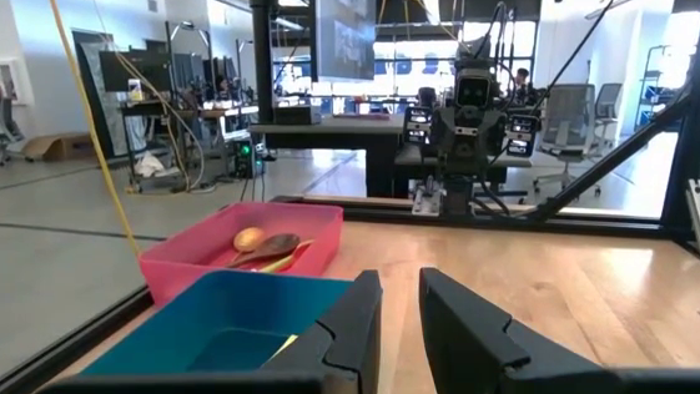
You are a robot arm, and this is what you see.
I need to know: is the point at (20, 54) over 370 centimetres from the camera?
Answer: yes
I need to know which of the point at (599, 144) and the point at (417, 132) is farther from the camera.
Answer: the point at (599, 144)
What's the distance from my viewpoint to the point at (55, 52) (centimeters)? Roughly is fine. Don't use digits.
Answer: five hundred five centimetres
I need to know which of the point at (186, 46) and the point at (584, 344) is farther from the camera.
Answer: the point at (186, 46)
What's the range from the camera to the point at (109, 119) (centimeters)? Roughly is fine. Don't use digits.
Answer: four hundred thirty-two centimetres
